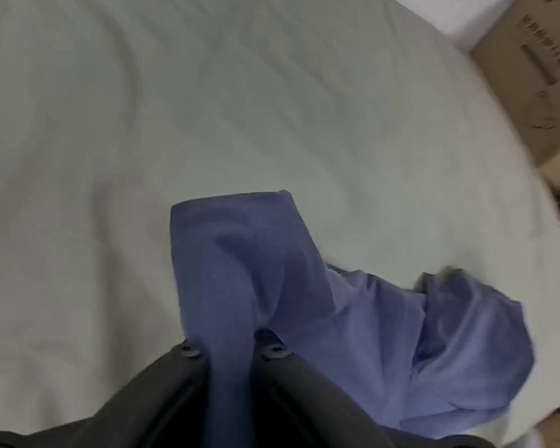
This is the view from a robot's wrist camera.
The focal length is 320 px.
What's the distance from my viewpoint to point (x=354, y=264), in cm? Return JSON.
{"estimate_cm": 27.4}
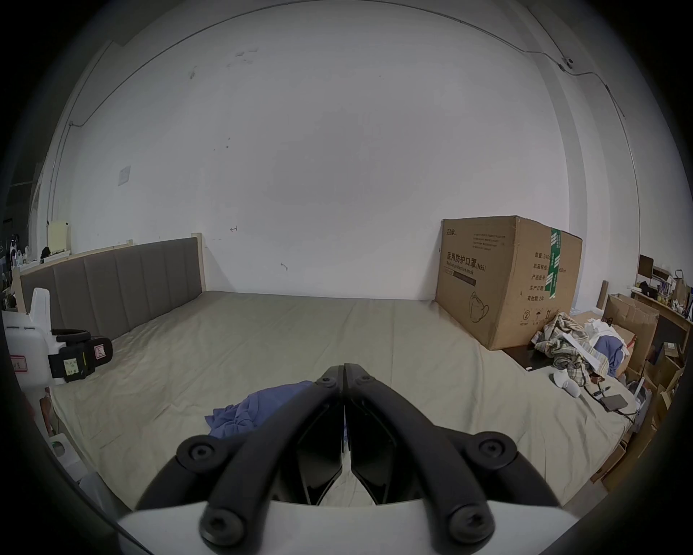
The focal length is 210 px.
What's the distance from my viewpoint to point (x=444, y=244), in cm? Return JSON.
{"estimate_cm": 109.0}
